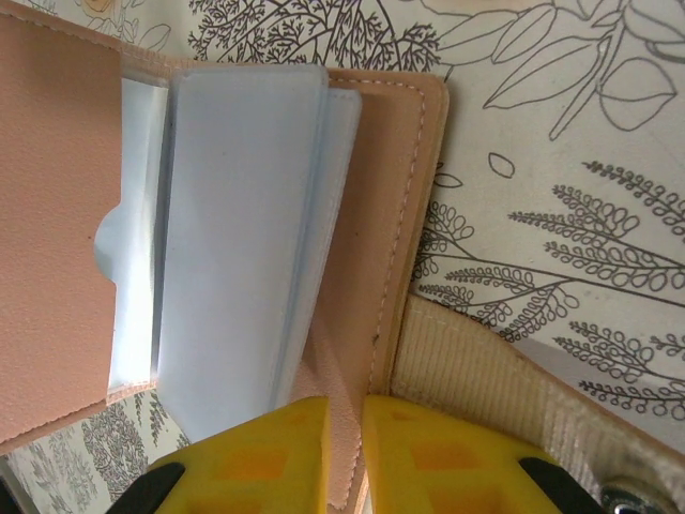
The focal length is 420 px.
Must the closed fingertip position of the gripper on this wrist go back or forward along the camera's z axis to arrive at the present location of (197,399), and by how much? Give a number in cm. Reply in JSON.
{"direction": "forward", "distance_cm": 2.3}

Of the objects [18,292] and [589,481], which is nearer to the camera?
[589,481]

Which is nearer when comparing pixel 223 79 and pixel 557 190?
pixel 557 190

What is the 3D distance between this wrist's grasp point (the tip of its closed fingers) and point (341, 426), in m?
0.003

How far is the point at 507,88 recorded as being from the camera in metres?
0.07

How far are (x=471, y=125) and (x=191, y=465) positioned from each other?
7.3cm

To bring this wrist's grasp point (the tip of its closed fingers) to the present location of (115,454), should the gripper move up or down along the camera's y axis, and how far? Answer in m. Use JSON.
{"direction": "down", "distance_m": 0.056}

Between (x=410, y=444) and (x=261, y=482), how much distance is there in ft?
0.08

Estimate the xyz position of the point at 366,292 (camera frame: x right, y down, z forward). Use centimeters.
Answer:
(0.4, 0.7, 8.4)

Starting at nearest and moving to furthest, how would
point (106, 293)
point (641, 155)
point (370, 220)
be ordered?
point (641, 155) < point (370, 220) < point (106, 293)

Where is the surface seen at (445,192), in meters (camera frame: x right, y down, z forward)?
(0.019, -0.012, 0.079)

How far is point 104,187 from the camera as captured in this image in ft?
0.34

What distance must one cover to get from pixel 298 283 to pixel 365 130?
33 mm

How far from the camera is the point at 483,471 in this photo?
6.2cm

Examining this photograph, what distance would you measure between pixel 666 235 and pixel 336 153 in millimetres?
54

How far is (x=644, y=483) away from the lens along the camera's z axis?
0.06 m

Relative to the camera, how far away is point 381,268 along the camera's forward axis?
8.2 cm

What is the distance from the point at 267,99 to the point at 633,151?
0.219 ft

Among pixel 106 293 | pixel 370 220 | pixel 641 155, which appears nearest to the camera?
pixel 641 155

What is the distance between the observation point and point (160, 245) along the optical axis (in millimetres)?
120

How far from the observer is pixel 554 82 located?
0.214ft

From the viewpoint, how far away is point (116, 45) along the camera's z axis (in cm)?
9.8

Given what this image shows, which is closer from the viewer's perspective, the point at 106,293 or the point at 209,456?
the point at 209,456

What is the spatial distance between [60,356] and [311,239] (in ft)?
0.24

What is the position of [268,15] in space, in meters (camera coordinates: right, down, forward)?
(-0.019, -0.059, 0.101)

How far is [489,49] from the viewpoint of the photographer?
0.07 m

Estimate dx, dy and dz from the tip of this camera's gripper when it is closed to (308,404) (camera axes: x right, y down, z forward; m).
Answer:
(-0.009, -0.006, -0.008)
